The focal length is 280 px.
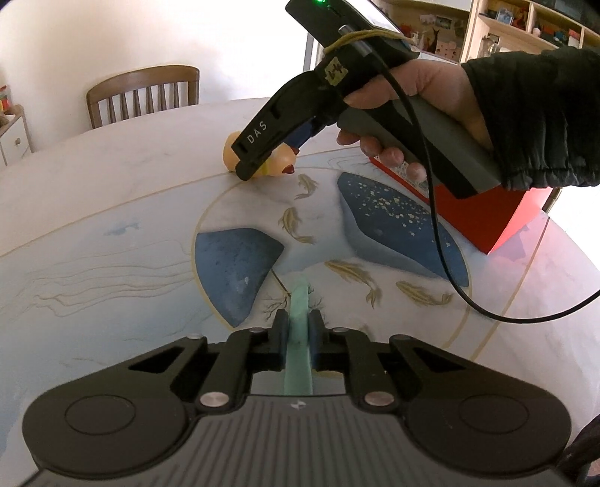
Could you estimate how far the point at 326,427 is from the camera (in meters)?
0.048

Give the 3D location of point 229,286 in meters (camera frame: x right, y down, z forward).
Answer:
(-0.046, 0.026, 0.187)

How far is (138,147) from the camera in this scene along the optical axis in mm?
333

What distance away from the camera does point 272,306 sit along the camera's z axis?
17.9 cm

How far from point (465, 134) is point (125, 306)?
0.253 m

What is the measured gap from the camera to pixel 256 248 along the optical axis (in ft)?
0.708

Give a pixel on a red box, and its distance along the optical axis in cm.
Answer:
(488,217), 23.3 cm

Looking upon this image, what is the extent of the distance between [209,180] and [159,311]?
0.163 meters

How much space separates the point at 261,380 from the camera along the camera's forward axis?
143mm

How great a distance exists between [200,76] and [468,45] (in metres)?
1.872

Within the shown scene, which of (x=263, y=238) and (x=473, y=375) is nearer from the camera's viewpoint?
(x=473, y=375)

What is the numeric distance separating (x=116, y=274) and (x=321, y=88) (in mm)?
195

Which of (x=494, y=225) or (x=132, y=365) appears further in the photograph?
(x=494, y=225)

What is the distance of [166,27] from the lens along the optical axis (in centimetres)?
73.2

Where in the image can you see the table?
(94, 232)

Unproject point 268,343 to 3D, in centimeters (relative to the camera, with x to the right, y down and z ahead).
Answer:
(-1.0, 3.5, 10.0)

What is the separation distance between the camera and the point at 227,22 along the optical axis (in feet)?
2.786

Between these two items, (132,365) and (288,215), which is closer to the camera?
(132,365)

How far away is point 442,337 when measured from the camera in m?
0.172
